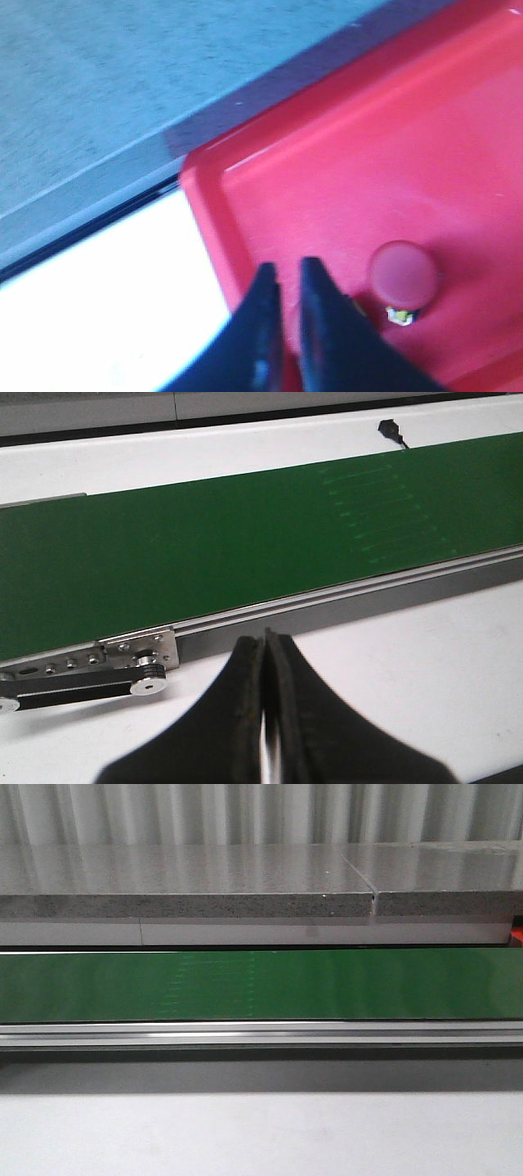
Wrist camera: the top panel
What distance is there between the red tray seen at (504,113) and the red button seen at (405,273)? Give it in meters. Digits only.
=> 0.165
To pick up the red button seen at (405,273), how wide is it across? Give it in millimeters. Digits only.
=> 36
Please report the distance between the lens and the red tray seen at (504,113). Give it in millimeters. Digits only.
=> 331
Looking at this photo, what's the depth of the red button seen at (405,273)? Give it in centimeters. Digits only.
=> 24.1
